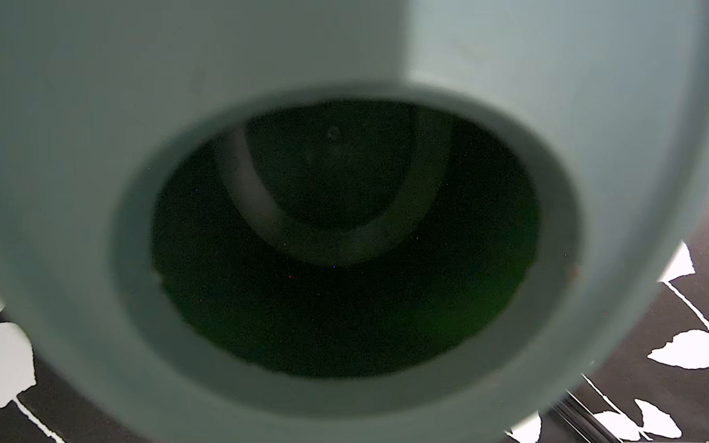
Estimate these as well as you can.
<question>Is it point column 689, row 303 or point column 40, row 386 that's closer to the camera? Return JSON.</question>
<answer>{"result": "point column 40, row 386"}</answer>
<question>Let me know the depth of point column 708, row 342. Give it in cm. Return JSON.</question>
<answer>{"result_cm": 48.5}</answer>
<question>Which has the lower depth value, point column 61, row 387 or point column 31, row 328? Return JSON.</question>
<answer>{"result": "point column 31, row 328"}</answer>
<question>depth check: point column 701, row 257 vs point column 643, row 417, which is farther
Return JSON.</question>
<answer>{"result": "point column 643, row 417"}</answer>
